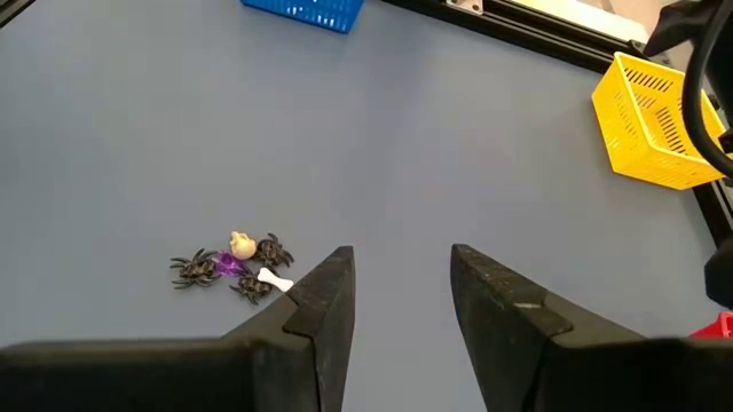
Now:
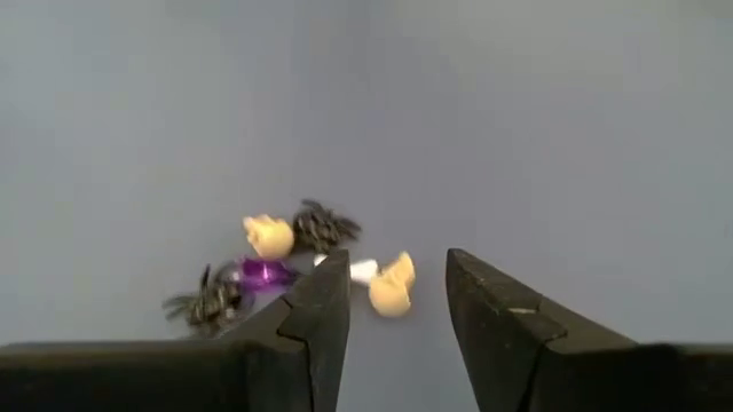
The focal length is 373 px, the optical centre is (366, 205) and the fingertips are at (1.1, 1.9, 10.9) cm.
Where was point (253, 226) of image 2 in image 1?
[236, 237]
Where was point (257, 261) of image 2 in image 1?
[231, 256]
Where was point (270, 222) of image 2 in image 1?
[246, 238]
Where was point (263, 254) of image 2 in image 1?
[235, 254]
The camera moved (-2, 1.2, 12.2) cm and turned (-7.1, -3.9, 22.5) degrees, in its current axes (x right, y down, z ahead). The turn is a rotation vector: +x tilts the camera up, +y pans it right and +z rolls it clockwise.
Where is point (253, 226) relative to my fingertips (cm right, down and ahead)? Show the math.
Same point in image 1: (236, 237)
Lens distortion: small, but the shift is too small to rely on once the turn is undone
Depth by eye ≈ 14.8 cm
Right of the camera = (x - centre x) × depth / focal length = (253 - 366) × 14.8 / 373 = -4.5 cm
Down from the camera = (y - centre y) × depth / focal length = (226 - 205) × 14.8 / 373 = 0.8 cm
From the fingertips = (right, down, depth) - fingertips = (-4.5, 0.8, 14.8) - (1.1, 1.9, 10.9) = (-5.6, -1.1, 3.9) cm
Would the fingertips close on that exact spot? no
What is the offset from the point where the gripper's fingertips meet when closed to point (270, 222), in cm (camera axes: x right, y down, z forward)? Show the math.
Same point in image 1: (246, 238)
Lens distortion: small, but the shift is too small to rely on once the turn is undone
Depth by eye ≈ 15.0 cm
Right of the camera = (x - centre x) × depth / focal length = (270 - 366) × 15.0 / 373 = -3.9 cm
Down from the camera = (y - centre y) × depth / focal length = (222 - 205) × 15.0 / 373 = 0.7 cm
From the fingertips = (right, down, depth) - fingertips = (-3.9, 0.7, 15.0) - (1.1, 1.9, 10.9) = (-5.0, -1.2, 4.1) cm
Would the fingertips close on that exact spot? no
